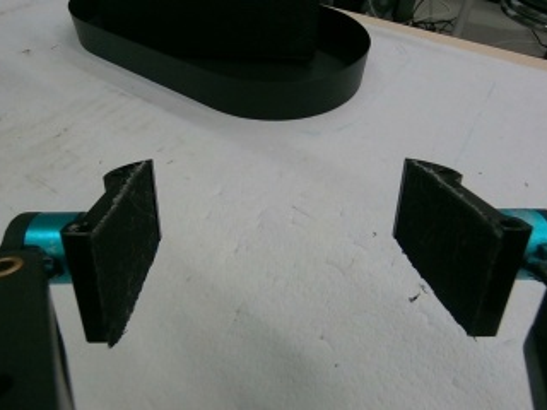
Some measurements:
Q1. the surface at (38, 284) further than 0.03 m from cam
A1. Yes.

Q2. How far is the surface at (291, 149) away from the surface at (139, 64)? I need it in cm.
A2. 15.1 cm.

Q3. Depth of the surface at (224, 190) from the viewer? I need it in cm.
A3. 21.6 cm.

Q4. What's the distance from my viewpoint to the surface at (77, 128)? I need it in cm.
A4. 25.1 cm.

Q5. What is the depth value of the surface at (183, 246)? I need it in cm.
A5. 18.7 cm.

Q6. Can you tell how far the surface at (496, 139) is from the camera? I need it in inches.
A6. 10.4 in.

